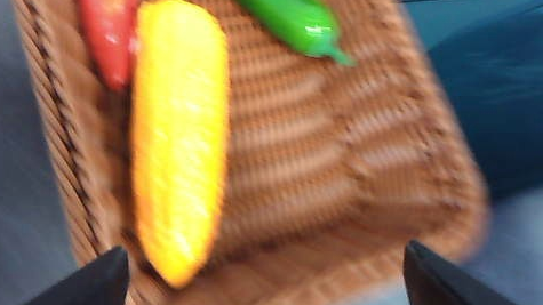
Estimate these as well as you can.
forward fingertip travel left to the woven wicker basket at x=397, y=167: 6.4 inches.
the woven wicker basket at x=397, y=167 lateral displacement from the fingertips: Right 2.8 inches.
